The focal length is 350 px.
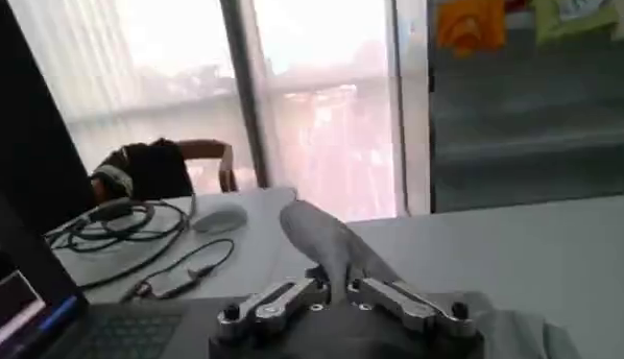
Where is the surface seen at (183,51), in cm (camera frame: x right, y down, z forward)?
(-62.7, -62.1, 168.8)

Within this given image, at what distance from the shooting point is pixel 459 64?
134.2 cm

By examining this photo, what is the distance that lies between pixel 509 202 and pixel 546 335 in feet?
4.329

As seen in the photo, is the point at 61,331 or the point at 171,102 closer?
the point at 61,331

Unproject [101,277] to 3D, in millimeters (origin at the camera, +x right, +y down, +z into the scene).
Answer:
(-336, 156, 544)

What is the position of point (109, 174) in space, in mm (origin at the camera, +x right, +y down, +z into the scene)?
(-828, -19, 1402)

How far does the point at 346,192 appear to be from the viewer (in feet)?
5.887

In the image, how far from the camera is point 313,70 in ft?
5.303

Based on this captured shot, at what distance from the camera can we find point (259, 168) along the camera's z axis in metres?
1.806

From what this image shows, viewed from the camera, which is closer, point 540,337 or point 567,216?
point 540,337

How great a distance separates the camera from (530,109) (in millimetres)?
1380

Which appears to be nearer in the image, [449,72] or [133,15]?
[449,72]

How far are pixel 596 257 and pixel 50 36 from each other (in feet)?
7.419

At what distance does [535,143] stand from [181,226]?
1.024 metres

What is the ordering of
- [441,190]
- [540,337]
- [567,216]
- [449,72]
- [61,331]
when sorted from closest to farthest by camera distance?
[540,337] < [61,331] < [567,216] < [449,72] < [441,190]

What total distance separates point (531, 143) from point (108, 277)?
1.142m

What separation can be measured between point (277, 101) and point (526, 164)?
3.748 feet

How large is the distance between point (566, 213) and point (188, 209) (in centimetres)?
69.9

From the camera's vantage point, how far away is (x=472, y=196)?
58.50 inches

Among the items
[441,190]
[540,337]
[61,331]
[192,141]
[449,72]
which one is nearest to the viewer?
[540,337]

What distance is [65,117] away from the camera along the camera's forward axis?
6.100 feet

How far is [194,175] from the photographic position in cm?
187.0

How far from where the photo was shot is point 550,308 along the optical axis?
0.351 meters
